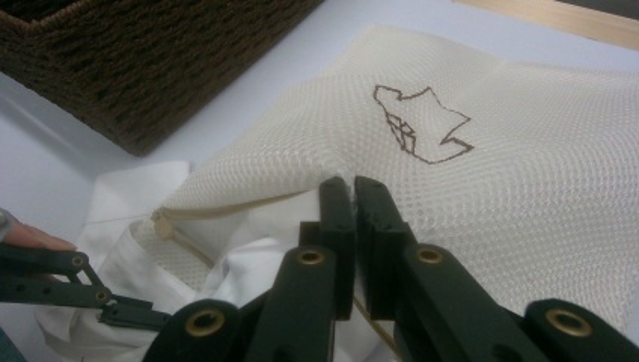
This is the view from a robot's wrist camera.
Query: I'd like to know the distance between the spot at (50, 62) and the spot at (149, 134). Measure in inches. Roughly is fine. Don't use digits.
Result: Three inches.
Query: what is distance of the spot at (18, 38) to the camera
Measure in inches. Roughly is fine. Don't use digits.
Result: Eight inches.
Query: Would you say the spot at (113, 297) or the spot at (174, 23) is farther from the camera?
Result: The spot at (174, 23).
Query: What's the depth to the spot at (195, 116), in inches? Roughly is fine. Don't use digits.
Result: Twelve inches.
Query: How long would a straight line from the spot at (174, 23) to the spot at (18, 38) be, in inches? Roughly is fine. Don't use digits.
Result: Four inches.
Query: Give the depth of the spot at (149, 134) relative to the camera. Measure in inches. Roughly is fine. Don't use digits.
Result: Eleven inches.
